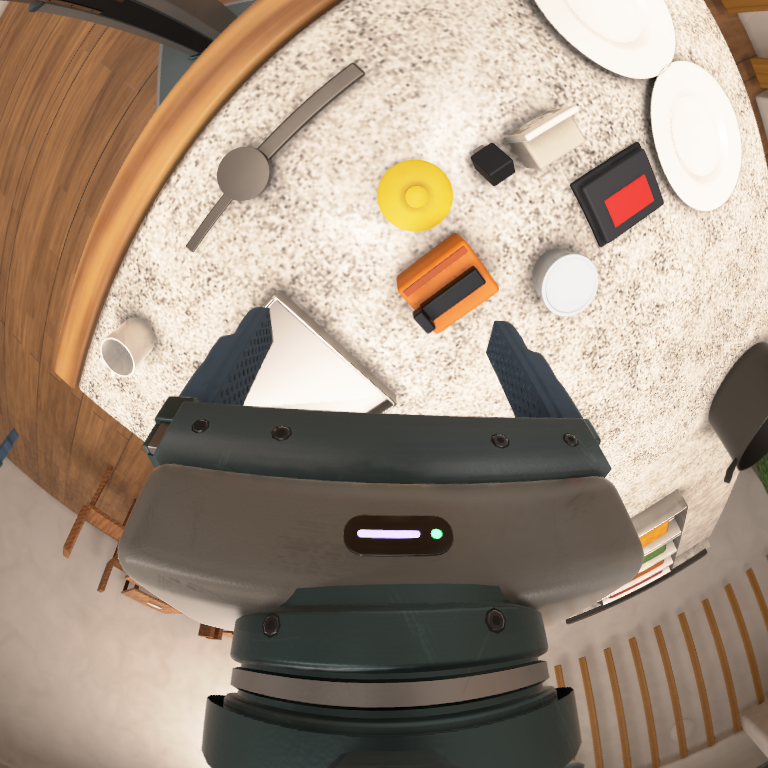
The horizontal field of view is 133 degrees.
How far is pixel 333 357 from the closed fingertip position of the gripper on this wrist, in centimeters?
35.4

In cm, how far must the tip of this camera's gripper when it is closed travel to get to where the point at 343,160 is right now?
30.2

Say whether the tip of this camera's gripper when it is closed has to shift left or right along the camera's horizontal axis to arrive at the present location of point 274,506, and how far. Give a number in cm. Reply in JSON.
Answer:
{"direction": "left", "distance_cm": 1.9}

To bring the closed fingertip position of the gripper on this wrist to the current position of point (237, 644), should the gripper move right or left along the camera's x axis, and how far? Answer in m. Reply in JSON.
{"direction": "left", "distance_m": 0.023}

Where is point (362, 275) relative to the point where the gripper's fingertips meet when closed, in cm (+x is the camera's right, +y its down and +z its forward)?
(-2.8, -11.9, 26.9)

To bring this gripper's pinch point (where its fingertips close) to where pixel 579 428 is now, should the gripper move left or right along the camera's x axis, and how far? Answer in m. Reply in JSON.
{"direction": "right", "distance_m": 0.054}

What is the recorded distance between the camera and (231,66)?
0.236 meters

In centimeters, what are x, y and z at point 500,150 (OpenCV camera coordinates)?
(13.4, -26.8, 29.9)

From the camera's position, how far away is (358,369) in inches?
19.51

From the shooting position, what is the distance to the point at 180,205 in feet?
1.149

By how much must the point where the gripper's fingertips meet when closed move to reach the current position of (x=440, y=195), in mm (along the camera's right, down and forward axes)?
(70, -203, 195)

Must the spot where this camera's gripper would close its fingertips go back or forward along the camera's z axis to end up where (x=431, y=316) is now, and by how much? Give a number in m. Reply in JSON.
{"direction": "forward", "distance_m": 0.228}

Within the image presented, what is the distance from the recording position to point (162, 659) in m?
2.722

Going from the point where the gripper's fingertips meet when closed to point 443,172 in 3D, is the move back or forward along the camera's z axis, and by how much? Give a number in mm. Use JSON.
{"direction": "forward", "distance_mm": 179}

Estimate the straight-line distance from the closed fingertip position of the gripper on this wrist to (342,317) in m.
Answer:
0.320

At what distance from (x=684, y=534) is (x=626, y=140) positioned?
2.181 m

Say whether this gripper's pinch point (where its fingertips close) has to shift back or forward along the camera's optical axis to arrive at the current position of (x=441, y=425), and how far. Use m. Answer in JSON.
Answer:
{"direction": "back", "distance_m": 0.084}

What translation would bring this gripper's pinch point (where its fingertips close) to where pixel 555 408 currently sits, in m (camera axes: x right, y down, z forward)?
(0.061, 0.036, -0.057)

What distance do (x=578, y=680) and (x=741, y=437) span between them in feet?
14.283

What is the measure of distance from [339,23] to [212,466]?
1.532 feet
